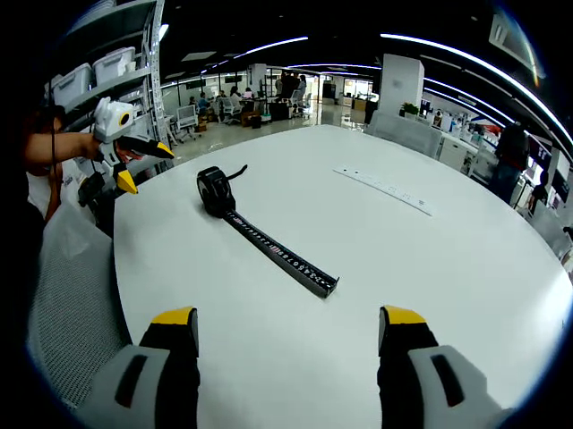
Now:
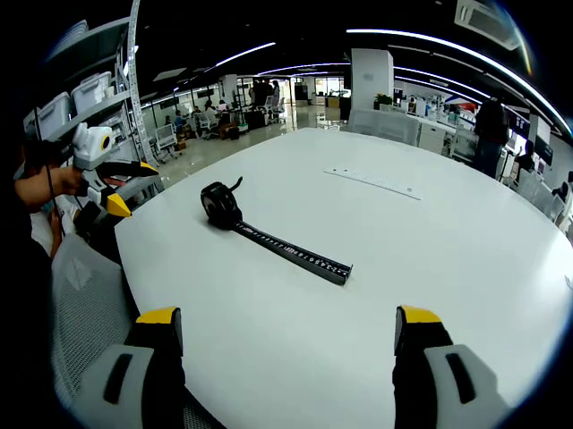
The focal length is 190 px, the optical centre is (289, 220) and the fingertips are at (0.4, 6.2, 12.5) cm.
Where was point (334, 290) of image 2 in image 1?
[315, 301]
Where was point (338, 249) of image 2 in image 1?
[328, 257]
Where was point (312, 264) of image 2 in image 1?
[294, 270]
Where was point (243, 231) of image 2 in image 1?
[233, 222]
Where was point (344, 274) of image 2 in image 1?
[328, 287]
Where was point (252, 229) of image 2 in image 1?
[242, 220]
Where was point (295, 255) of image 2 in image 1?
[279, 255]
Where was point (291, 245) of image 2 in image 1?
[277, 244]
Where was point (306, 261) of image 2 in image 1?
[290, 265]
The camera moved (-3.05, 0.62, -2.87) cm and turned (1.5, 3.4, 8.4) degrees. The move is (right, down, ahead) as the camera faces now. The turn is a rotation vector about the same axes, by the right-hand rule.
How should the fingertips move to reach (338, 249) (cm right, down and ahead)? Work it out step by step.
Same point in image 1: (328, 257)
Lens distortion: small
Corrected for the turn = (328, 257) rotated by (-1.5, -3.4, -8.4) degrees = (322, 256)
Disparity in x = 322 - 338 = -16 px
Pixels from centre = 322 - 289 = 33 px
Depth = (focal length * move right - pixels from centre * move ahead) / disparity = (190 * (-3.05) - 33 * (-2.87)) / (-16) = (-579.5 - (-94.71)) / (-16) = -484.79 / (-16) = 30.3 cm
Right of the camera: about 8.2 cm
Down from the camera: about 4.9 cm
Offset = (right, down, depth) - fingertips = (8.2, 4.9, 30.3) - (0.4, 6.2, 12.5) = (7.8, -1.3, 17.8) cm
Between the fingers? no
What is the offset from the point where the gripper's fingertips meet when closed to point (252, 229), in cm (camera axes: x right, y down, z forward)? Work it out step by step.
Same point in image 1: (242, 220)
Lens distortion: small
Corrected for the turn = (242, 220) rotated by (-1.5, -3.4, -8.4) degrees = (231, 233)
Disparity in x = 231 - 252 = -21 px
Pixels from centre = 231 - 289 = -58 px
Depth = (focal length * move right - pixels from centre * move ahead) / disparity = (190 * (-3.05) - (-58) * (-2.87)) / (-21) = (-579.5 - 166.46) / (-21) = -745.96 / (-21) = 35.5 cm
Right of the camera = (x - centre x) * depth / focal length = (252 - 289) * 35.5 / 190 = -6.9 cm
Down from the camera = (y - centre y) * depth / focal length = (229 - 220) * 35.5 / 190 = 1.7 cm
Offset = (right, down, depth) - fingertips = (-6.9, 1.7, 35.5) - (0.4, 6.2, 12.5) = (-7.3, -4.5, 23.0) cm
Between the fingers? no
